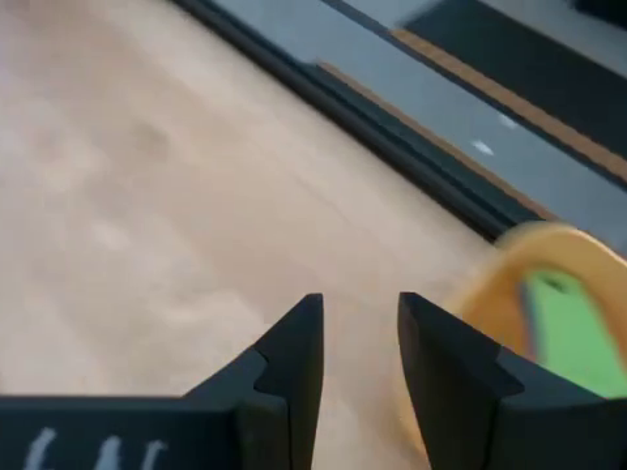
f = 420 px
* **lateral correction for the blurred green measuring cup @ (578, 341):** right by 11.7 centimeters
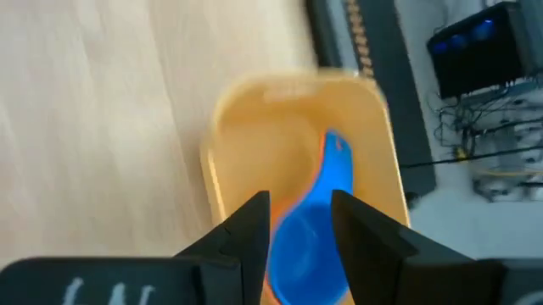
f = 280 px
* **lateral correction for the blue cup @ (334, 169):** right by 3.6 centimeters
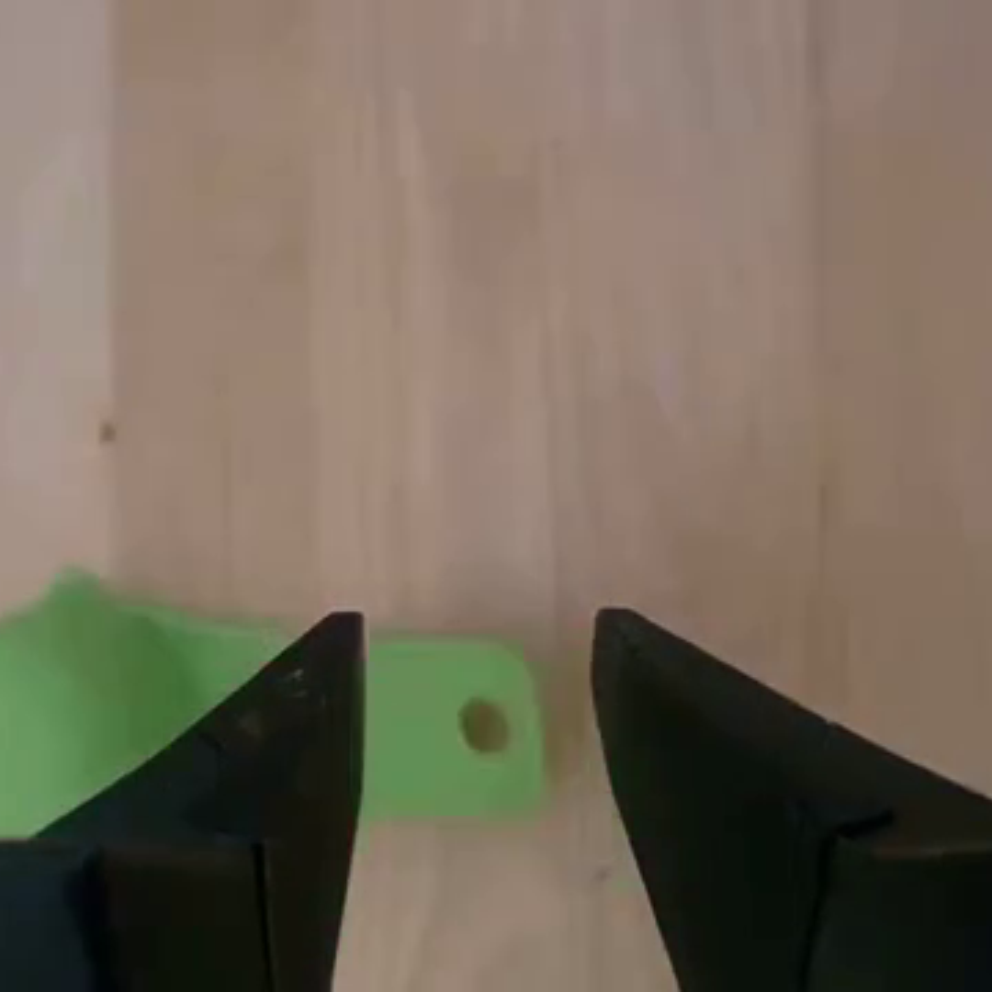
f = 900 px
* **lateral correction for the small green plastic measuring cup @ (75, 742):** left by 7.4 centimeters
